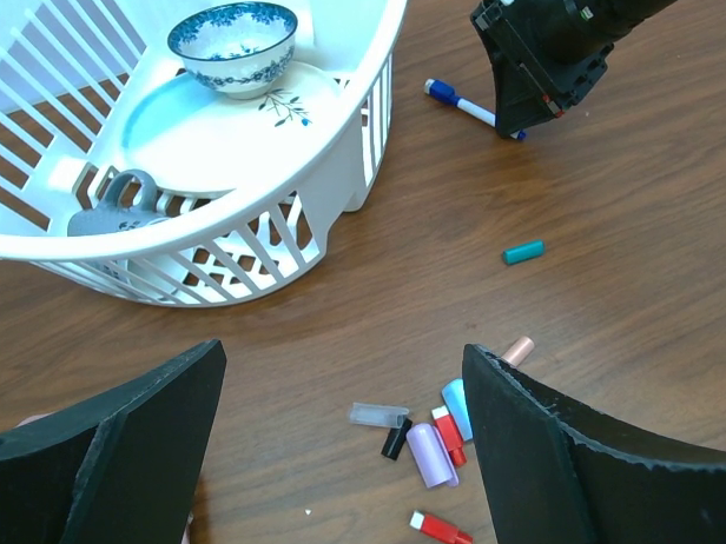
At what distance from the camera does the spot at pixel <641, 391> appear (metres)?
0.319 metres, roughly.
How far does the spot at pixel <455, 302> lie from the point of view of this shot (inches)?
Somewhere near 14.4 inches.
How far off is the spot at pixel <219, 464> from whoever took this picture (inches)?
Roughly 13.3 inches.
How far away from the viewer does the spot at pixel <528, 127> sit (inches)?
Looks like 16.8 inches.
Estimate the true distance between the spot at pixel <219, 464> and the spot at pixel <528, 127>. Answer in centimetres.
About 39.0 centimetres apart.
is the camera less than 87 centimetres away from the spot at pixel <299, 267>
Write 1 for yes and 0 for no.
1
